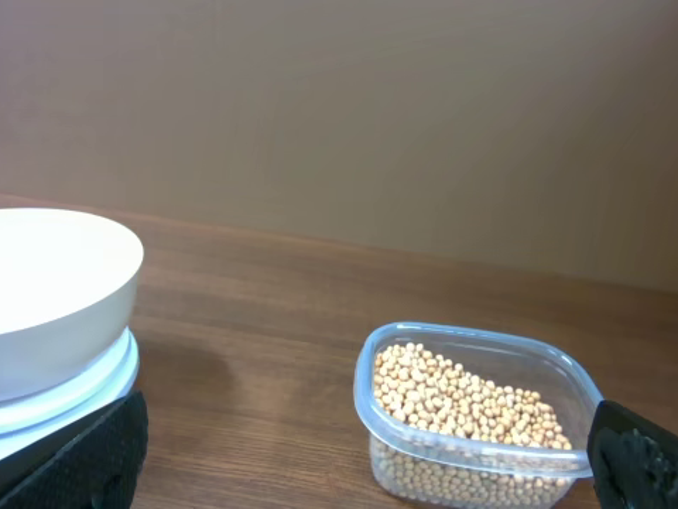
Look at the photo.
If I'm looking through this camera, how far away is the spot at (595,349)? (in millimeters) about 471 millimeters
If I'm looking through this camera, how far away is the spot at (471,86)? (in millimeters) about 539 millimeters
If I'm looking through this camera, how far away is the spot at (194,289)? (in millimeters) about 489 millimeters
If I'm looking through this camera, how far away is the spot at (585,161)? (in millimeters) about 564 millimeters
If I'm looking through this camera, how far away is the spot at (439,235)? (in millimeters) about 624 millimeters
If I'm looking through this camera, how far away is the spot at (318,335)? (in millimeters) about 441 millimeters
